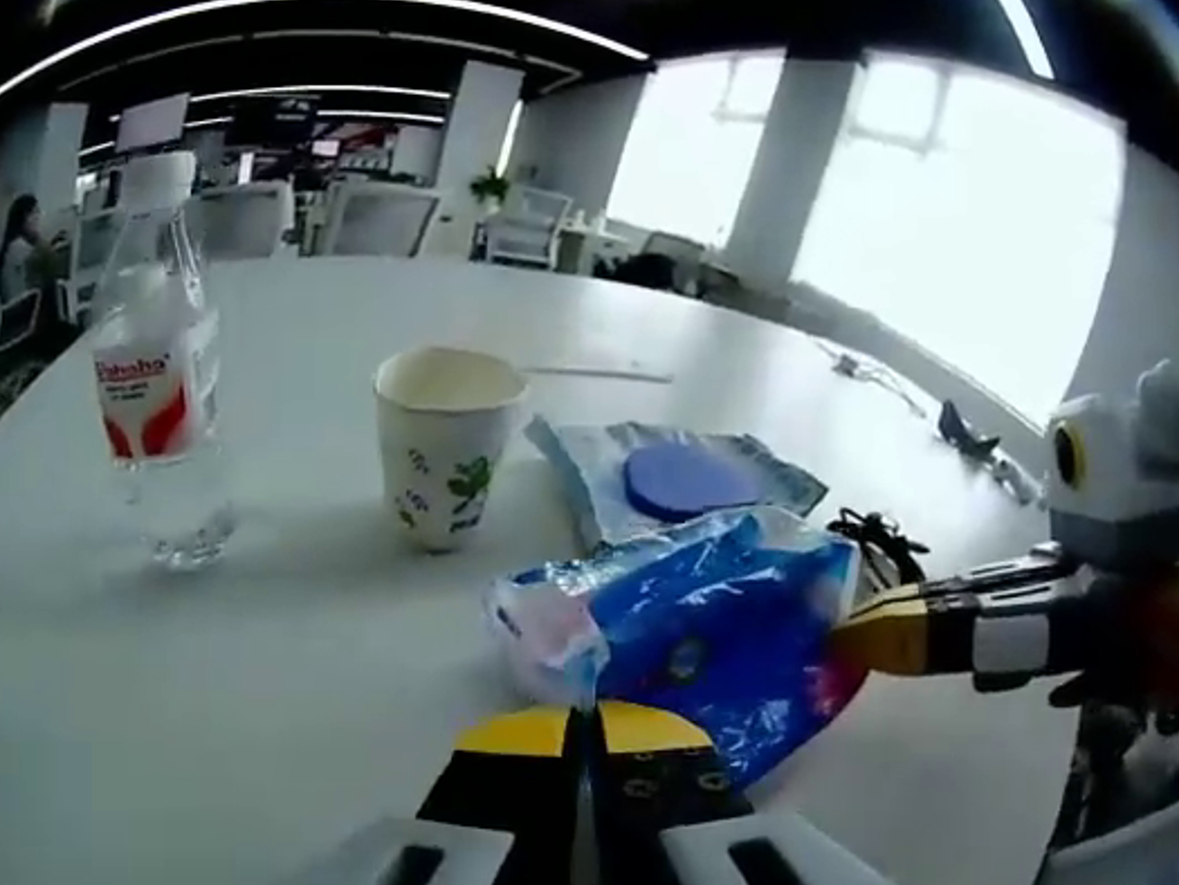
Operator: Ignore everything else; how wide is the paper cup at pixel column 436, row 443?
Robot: 55 millimetres
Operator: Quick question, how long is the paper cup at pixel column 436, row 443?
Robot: 94 millimetres
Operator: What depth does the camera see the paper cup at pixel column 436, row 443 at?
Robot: 182 millimetres
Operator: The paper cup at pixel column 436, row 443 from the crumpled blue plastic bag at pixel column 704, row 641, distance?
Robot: 123 millimetres
